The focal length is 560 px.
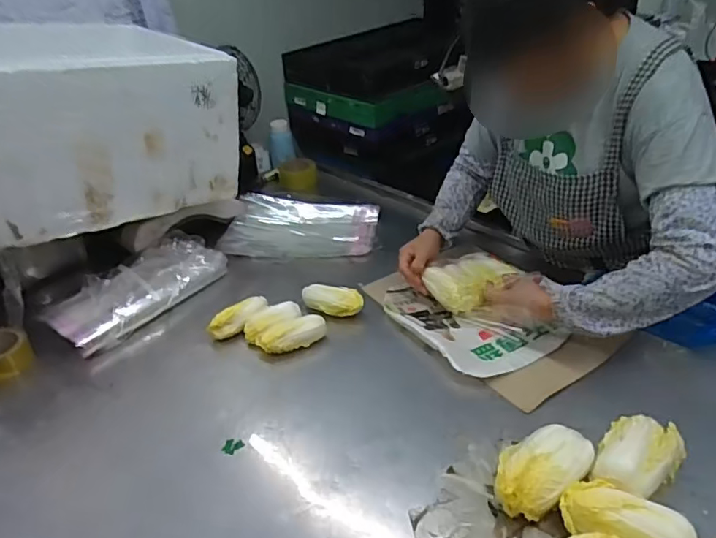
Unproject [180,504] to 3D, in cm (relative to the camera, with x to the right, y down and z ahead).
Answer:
(-23.3, 31.0, 73.1)

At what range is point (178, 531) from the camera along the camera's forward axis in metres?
0.697

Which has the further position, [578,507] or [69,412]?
[69,412]

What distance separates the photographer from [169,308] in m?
1.091

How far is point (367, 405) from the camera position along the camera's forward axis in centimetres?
87.1

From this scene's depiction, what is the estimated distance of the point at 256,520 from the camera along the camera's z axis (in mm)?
690

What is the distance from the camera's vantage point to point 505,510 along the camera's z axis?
0.677 m

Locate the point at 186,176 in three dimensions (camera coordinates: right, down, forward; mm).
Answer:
(-342, -184, 1109)

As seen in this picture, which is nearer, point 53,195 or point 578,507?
point 578,507

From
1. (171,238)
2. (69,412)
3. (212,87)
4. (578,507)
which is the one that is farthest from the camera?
(171,238)

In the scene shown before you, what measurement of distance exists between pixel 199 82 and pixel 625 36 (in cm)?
72.8

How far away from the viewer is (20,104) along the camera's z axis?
0.829m

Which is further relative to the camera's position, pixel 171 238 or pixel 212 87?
pixel 171 238

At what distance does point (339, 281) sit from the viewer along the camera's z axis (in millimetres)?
1212

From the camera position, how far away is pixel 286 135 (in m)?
1.598

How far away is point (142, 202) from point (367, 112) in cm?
66.0

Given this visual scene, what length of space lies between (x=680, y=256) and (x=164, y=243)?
3.192 ft

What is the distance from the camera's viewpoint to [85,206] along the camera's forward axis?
0.992 metres

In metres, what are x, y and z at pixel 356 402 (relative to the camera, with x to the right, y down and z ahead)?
(-0.002, 0.211, 0.878)

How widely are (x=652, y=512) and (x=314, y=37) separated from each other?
63.89 inches

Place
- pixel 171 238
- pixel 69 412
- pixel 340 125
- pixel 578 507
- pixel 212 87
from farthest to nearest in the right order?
pixel 340 125
pixel 171 238
pixel 212 87
pixel 69 412
pixel 578 507

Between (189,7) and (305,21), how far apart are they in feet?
1.377

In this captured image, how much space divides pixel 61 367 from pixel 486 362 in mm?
732
